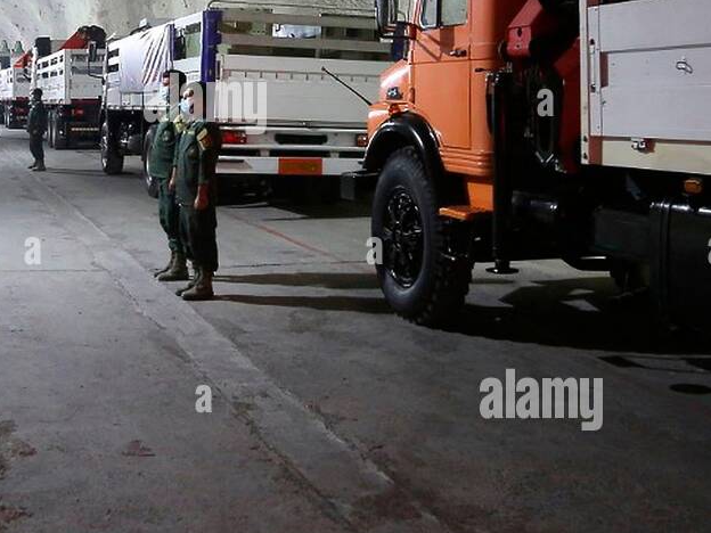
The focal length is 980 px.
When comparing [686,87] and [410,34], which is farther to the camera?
[410,34]

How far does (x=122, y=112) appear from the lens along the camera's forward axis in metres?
18.0

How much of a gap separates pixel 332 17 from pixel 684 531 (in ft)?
32.3

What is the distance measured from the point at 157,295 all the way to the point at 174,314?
0.65m

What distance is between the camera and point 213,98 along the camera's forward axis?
12083 mm

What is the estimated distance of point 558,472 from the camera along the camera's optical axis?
4129mm

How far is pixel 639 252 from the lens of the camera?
5109mm

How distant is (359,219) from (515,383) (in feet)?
25.3

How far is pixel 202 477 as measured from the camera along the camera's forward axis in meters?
3.80

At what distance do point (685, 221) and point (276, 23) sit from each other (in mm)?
8549

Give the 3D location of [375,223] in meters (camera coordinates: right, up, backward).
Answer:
(0.13, 0.31, -7.16)

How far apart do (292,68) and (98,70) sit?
1201 cm

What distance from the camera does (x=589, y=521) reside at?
364 cm

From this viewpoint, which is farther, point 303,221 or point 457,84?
point 303,221

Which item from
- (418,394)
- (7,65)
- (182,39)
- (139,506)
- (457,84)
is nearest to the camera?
(139,506)

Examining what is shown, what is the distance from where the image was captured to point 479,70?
6.19 metres

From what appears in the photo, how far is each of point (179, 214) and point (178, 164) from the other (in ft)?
1.97

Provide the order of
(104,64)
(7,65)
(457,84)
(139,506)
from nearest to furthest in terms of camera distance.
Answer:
(139,506) → (457,84) → (104,64) → (7,65)

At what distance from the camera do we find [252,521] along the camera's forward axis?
135 inches

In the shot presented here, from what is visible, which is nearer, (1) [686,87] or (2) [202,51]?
(1) [686,87]

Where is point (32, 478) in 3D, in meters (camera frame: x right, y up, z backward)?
(-1.21, -0.80, -3.67)

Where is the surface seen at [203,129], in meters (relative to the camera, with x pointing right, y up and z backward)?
(-1.12, 1.01, -7.15)

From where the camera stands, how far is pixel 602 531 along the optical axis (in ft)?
11.7
